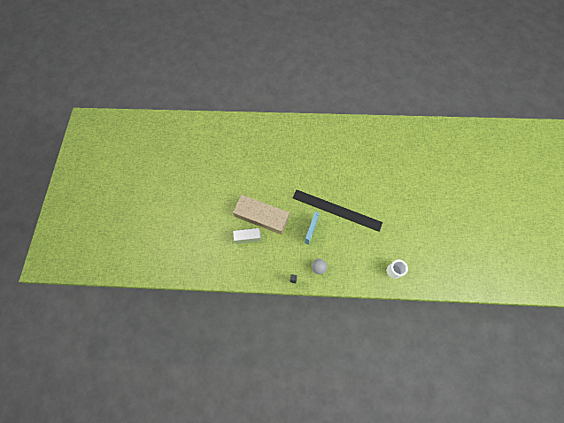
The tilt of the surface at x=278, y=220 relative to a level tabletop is 0 degrees.
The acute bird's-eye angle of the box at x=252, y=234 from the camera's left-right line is 6 degrees.
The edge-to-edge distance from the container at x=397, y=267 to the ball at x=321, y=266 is 157 mm.
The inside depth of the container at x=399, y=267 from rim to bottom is 44 mm.
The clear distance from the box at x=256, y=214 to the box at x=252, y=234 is 13 mm.
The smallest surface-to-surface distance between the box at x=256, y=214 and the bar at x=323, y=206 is 54 mm.
